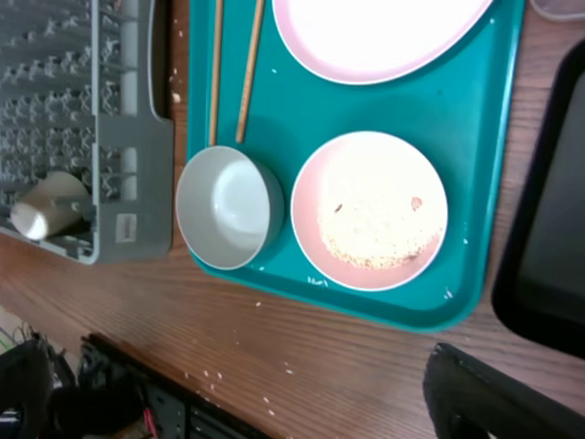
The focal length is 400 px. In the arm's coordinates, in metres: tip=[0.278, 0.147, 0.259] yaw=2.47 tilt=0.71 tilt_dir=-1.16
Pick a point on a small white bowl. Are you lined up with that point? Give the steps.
Small white bowl: at (229, 193)
Where the gripper would land if lowered straight down: (438, 236)
Offset right in the picture ≈ -0.210 m
Offset up in the picture ≈ 0.023 m
Picture right, in the arm's axes = (cos(yaw), sin(yaw)) = (cos(2.47), sin(2.47)) = (-0.783, 0.622)
Picture up, in the arm's axes = (-sin(yaw), cos(yaw)) = (-0.622, -0.783)
Move = offset right * picture right + offset up * picture up = -0.210 * (-0.783, 0.622) + 0.023 * (-0.622, -0.783) = (0.150, -0.149) m
Goal = tip + move = (0.278, 0.147) + (0.150, -0.149) = (0.428, -0.002) m
Length of the move = sqrt(0.150^2 + (-0.149)^2) = 0.211 m
Lined up (within 0.02 m)? 0.211 >= 0.02, so no
